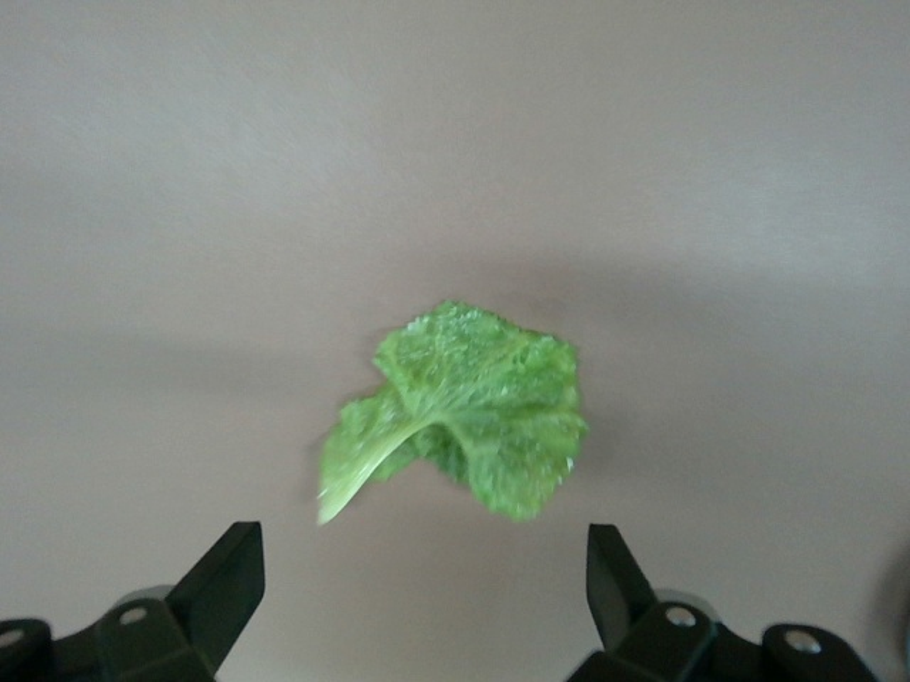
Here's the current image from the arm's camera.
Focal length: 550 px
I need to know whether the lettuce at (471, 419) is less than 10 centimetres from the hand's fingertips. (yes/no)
No
